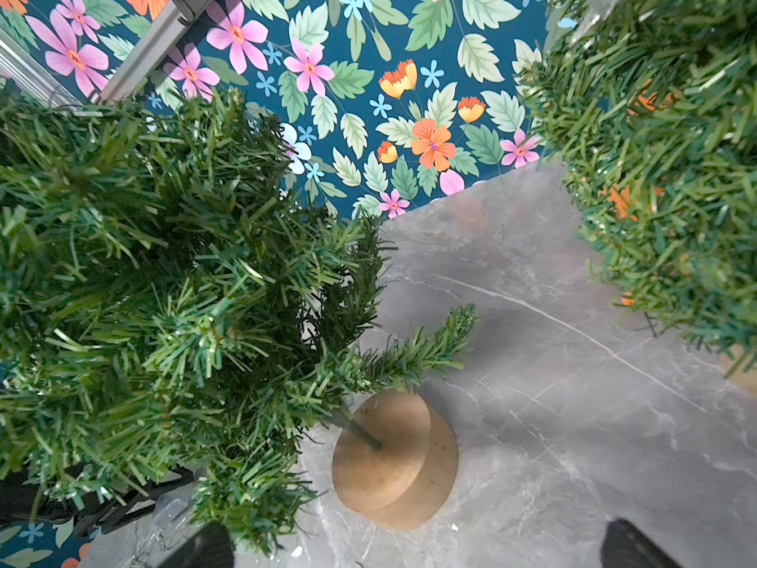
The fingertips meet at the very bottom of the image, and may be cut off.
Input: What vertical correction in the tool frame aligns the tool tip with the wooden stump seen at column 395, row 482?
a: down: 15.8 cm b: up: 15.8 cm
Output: a: down: 15.8 cm
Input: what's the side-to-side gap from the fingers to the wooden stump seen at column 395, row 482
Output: left: 1.1 cm
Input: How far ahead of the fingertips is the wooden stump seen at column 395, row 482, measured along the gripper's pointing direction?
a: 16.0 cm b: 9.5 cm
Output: a: 16.0 cm
